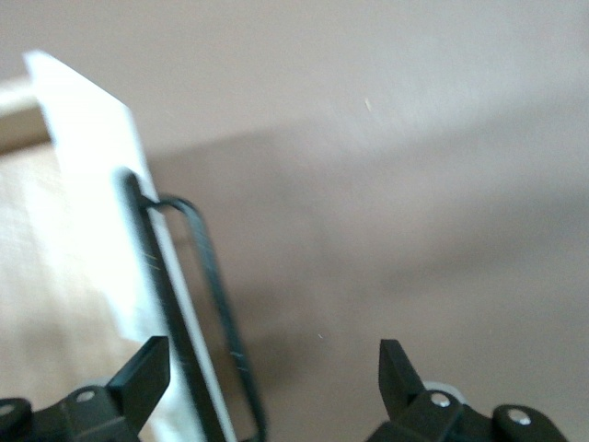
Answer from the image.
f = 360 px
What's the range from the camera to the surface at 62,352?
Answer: 11.5 in.
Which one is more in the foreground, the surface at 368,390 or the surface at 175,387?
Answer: The surface at 175,387.
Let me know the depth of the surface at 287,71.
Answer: 13.7 in.
